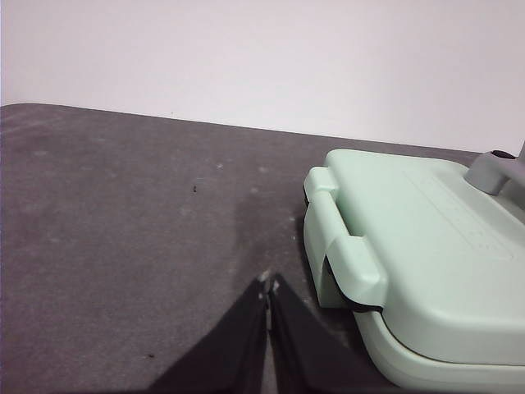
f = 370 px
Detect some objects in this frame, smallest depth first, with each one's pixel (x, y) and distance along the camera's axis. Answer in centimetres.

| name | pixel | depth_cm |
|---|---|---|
| pale green plastic case | [437, 260] | 24.1 |
| gray plastic part | [490, 172] | 34.2 |

